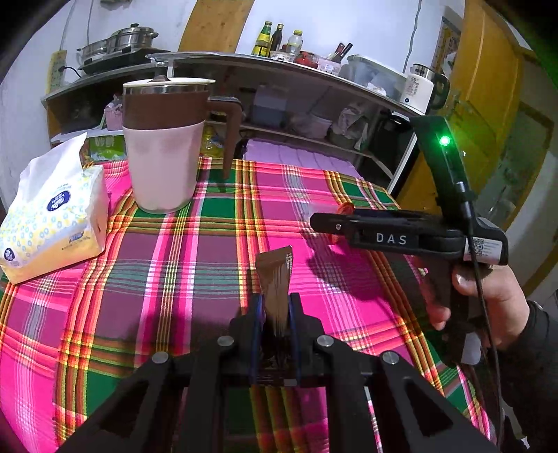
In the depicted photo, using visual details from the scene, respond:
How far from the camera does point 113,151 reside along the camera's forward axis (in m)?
0.698

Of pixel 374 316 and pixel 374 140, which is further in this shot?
pixel 374 140

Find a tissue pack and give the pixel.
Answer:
(52,215)

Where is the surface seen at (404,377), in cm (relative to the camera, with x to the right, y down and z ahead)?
(4.4, 4.6, 5.4)

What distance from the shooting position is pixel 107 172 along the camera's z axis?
23.0 centimetres

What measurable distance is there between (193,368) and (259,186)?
24.6 centimetres

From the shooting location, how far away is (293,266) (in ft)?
0.634

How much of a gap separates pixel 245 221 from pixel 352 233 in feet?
0.391

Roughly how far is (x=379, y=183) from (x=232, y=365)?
1154 millimetres

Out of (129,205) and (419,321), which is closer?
(419,321)

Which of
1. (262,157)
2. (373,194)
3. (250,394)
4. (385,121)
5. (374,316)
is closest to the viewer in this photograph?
(250,394)

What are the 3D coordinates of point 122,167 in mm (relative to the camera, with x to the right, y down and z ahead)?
(-228, -113, 243)

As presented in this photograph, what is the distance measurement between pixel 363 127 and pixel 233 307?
1.135 m

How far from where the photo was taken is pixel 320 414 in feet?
0.345

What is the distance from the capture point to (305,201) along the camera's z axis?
0.276m

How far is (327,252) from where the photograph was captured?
0.218 metres

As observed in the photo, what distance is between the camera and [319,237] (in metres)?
0.231

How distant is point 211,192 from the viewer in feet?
0.817

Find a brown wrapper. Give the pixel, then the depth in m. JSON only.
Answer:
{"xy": [275, 276], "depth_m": 0.126}

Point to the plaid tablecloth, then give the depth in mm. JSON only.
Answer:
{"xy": [195, 251], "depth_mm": 180}
